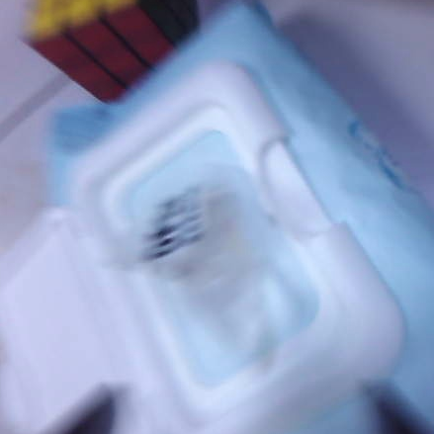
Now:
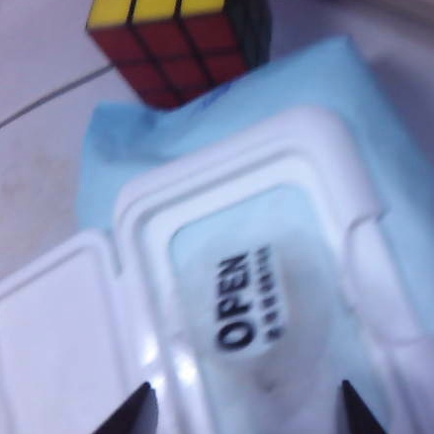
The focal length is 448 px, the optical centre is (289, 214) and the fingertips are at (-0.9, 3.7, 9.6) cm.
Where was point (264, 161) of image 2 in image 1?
[186, 116]
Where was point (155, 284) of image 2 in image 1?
[112, 235]
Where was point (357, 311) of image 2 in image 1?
[276, 218]
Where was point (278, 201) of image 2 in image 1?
[202, 146]
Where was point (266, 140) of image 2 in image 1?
[184, 99]
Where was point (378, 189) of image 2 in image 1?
[283, 117]
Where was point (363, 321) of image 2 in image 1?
[283, 225]
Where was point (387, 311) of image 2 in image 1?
[300, 213]
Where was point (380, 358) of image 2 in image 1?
[301, 251]
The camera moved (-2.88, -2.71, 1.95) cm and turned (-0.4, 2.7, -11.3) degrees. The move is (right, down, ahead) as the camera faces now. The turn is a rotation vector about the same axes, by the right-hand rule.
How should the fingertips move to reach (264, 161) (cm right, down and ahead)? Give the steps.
In image 1: (186, 116)
Lens distortion: small
With the camera's turn undone = (186, 116) rotated by (0.4, -2.7, 11.3) degrees = (185, 91)
Disparity in x = 185 - 264 = -79 px
Pixels from centre = 185 - 289 = -104 px
Depth = (focal length * move right - pixels from centre * move ahead) / disparity = (448 * (-2.88) - (-104) * 1.95) / (-79) = (-1290.24 - (-202.8)) / (-79) = -1087.44 / (-79) = 13.8 cm
Right of the camera = (x - centre x) * depth / focal length = (264 - 289) * 13.8 / 448 = -0.8 cm
Down from the camera = (y - centre y) * depth / focal length = (161 - 214) * 13.8 / 448 = -1.6 cm
Offset = (right, down, depth) - fingertips = (-0.8, -1.6, 13.8) - (-0.9, 3.7, 9.6) = (0.1, -5.3, 4.2) cm
Between the fingers? no
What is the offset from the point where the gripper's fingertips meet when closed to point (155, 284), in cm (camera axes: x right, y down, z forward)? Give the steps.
In image 1: (112, 235)
Lens distortion: small
With the camera's turn undone = (112, 235) rotated by (0.4, -2.7, 11.3) degrees = (87, 194)
Disparity in y = 194 - 284 = -90 px
Pixels from centre = 194 - 214 = -20 px
Depth = (focal length * move down - pixels from centre * move ahead) / disparity = (448 * (-2.71) - (-20) * 1.95) / (-90) = (-1214.08 - (-39)) / (-90) = -1175.08 / (-90) = 13.1 cm
Right of the camera = (x - centre x) * depth / focal length = (155 - 289) * 13.1 / 448 = -3.9 cm
Down from the camera = (y - centre y) * depth / focal length = (284 - 214) * 13.1 / 448 = 2.0 cm
Offset = (right, down, depth) - fingertips = (-3.9, 2.0, 13.1) - (-0.9, 3.7, 9.6) = (-3.0, -1.7, 3.5) cm
Between the fingers? no
